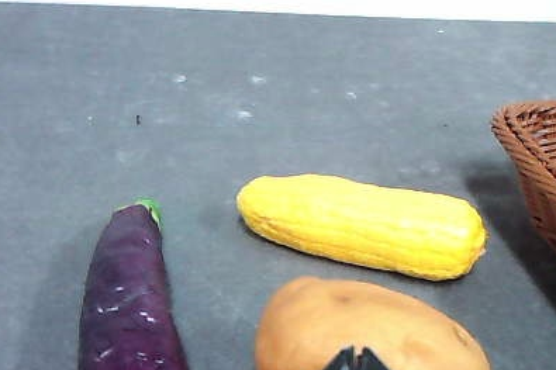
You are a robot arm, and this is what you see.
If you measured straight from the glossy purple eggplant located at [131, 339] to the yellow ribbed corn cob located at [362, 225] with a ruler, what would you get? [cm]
Around 13.2 cm.
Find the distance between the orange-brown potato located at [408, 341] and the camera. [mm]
Around 228 mm.
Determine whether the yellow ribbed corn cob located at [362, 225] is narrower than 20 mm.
No.
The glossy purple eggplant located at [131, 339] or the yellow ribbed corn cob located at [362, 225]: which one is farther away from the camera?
The yellow ribbed corn cob.
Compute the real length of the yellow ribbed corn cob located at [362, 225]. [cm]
Around 13.7 cm.
